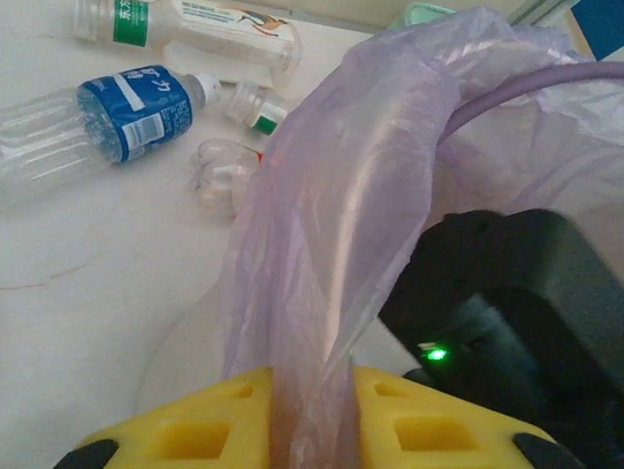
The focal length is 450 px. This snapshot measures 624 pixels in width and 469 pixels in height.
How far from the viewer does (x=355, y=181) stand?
9.4 centimetres

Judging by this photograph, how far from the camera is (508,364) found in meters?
0.142

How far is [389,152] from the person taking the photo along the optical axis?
9.7 centimetres

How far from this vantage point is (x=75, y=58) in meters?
0.391

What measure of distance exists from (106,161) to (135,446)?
351 millimetres

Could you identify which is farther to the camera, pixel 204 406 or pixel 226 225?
pixel 226 225

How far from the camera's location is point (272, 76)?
0.484 metres

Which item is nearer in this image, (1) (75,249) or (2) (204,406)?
(2) (204,406)

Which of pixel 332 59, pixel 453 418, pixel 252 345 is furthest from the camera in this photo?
pixel 332 59

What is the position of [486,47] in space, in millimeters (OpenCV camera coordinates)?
(50, -54, 128)

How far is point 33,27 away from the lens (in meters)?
0.381

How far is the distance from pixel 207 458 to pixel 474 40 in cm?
12.3

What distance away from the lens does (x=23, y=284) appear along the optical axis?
31.7cm

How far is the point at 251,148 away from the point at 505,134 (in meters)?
0.310

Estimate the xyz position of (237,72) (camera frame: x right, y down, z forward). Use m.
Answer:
(-0.079, -0.173, 0.477)

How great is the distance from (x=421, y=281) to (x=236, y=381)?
0.091 m

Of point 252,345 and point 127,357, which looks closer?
point 252,345

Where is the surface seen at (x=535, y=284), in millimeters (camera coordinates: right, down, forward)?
(61, 13, 123)

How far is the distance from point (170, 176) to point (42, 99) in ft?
0.389

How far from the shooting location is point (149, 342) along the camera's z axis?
1.136 feet

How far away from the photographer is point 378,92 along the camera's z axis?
103 mm

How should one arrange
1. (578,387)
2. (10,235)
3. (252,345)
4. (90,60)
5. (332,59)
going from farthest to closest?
(332,59) > (90,60) > (10,235) > (578,387) > (252,345)

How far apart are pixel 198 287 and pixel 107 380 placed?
0.319 ft
